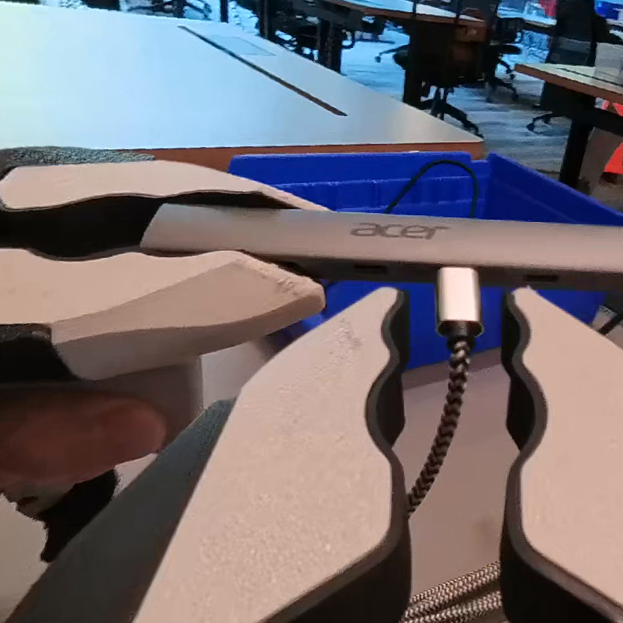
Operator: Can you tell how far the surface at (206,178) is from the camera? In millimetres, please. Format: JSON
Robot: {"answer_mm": 178}
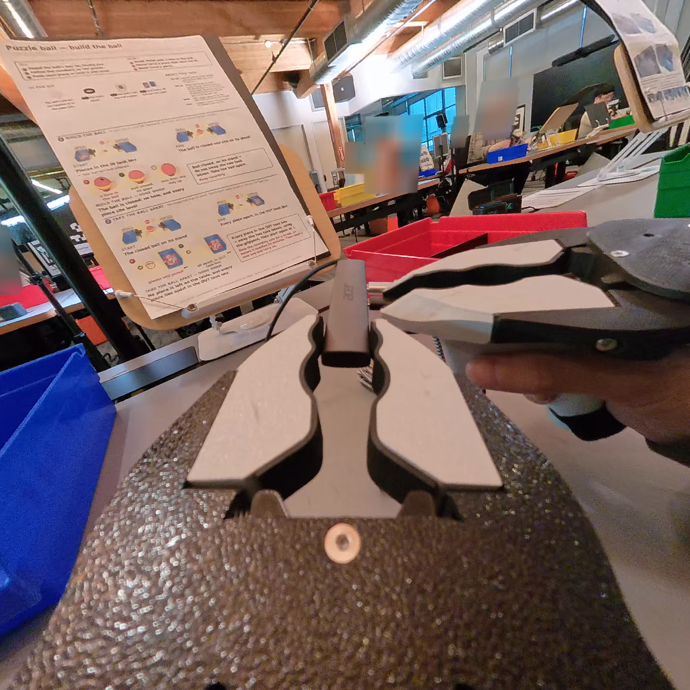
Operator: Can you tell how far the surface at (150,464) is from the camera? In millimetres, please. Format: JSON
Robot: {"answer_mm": 66}
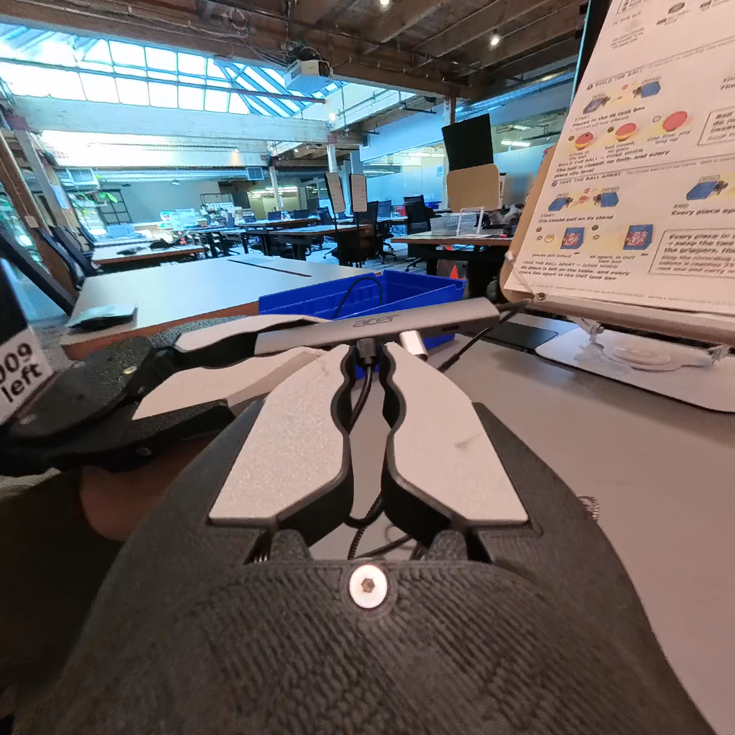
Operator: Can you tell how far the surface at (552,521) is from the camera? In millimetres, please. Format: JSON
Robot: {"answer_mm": 64}
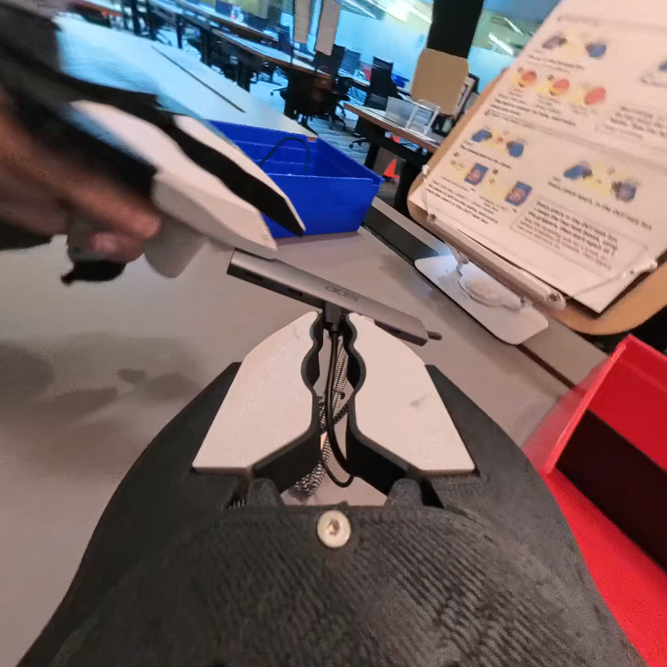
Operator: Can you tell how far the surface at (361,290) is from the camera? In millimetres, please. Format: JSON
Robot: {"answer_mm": 420}
